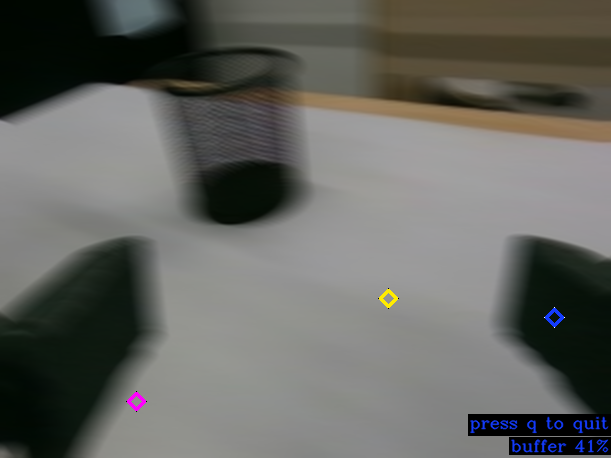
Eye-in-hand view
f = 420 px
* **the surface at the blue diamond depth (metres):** 0.084
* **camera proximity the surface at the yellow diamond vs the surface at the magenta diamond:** surface at the magenta diamond
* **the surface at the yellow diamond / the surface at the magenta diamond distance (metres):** 0.135
